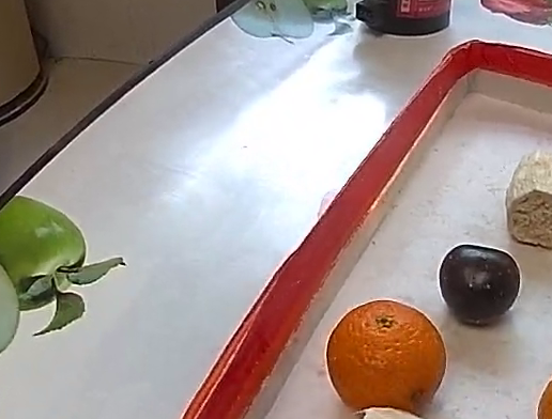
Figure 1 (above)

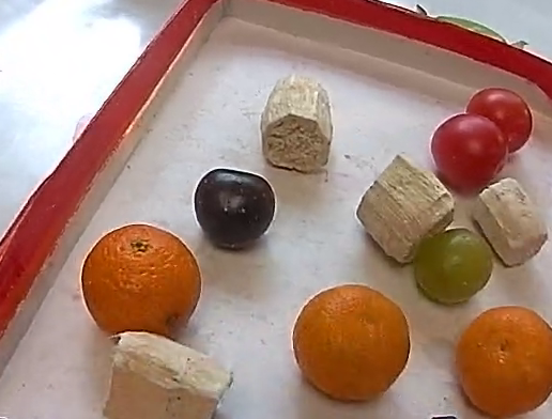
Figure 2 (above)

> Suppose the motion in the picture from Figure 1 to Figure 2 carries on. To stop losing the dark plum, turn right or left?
left
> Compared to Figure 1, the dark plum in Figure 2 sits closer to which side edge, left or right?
left
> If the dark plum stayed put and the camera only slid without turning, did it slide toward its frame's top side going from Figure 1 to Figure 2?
no
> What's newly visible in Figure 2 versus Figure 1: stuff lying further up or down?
down
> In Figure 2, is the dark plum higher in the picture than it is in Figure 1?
yes
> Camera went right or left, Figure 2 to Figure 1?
left
